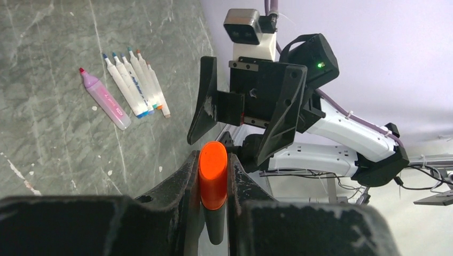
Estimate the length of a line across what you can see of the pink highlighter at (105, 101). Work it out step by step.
Physical size ≈ 10.2 cm
Edges: (79, 68), (126, 127)
Size in the image = √((126 - 79)² + (127 - 68)²) = 75 px
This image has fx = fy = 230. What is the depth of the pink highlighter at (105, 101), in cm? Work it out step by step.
Depth = focal length × physical size / size in the image = 230 × 10.2 / 75 = 31.3 cm
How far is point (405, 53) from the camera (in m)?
0.633
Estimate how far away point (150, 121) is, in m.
0.422
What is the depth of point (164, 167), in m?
0.439
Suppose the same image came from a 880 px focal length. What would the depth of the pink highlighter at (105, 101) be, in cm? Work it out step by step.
Depth = focal length × physical size / size in the image = 880 × 10.2 / 75 = 119.7 cm
